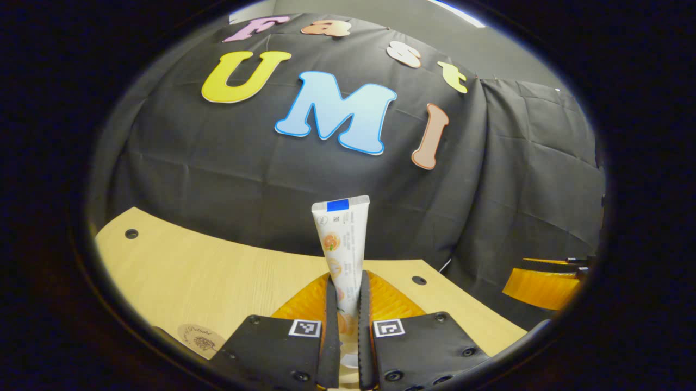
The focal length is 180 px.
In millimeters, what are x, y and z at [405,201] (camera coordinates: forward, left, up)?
(730, -255, -18)

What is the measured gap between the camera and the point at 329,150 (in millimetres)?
604

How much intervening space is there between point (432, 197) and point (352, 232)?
0.79 meters

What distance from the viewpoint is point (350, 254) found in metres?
0.10

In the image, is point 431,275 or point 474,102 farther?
point 474,102

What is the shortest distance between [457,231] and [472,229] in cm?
10.3

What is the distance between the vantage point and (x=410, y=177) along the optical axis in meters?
0.71

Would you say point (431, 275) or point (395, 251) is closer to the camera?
point (431, 275)

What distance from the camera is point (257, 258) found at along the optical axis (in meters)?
0.41

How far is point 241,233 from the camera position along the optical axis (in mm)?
559

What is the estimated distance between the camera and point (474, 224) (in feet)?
2.60

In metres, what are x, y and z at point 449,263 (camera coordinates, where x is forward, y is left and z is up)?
(0.867, -0.636, -0.466)

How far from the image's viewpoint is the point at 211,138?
1.478 ft

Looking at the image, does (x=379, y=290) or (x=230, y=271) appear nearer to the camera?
(x=379, y=290)

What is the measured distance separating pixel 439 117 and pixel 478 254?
86.9 cm

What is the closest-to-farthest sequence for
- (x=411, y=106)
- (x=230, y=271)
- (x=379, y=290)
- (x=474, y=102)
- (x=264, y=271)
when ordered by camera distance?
(x=379, y=290) < (x=230, y=271) < (x=264, y=271) < (x=411, y=106) < (x=474, y=102)

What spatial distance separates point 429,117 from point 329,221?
837 mm

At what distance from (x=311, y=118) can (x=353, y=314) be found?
654 millimetres

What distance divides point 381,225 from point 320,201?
0.29 meters

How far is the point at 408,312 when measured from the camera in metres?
0.07

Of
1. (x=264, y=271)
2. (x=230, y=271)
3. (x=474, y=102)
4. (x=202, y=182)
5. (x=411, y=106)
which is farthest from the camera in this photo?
(x=474, y=102)

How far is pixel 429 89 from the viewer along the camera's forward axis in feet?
2.14

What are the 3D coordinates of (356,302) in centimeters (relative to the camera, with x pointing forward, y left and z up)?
(10.1, -0.6, -8.5)
